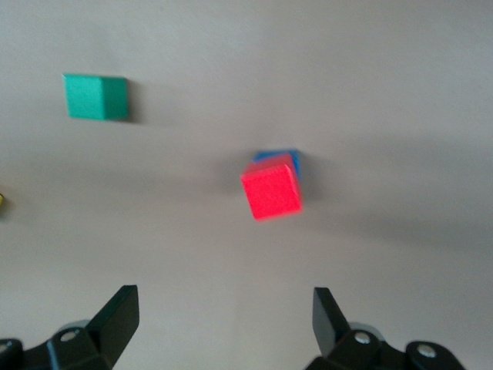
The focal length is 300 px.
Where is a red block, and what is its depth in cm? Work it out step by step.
Pixel: (269, 180)
Opposite edges: (246, 194), (297, 181)
Apparent size = sqrt((297 - 246)^2 + (194 - 181)^2) = 53 px
Actual size ≈ 5.3 cm
Distance from the camera = focal length * actual size / apparent size = 300 * 5.3 / 53 = 30.0 cm
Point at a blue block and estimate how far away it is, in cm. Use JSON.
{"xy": [263, 154], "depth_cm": 37.2}
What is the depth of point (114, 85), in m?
0.362
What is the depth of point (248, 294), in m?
0.453
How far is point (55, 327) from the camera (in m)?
0.552
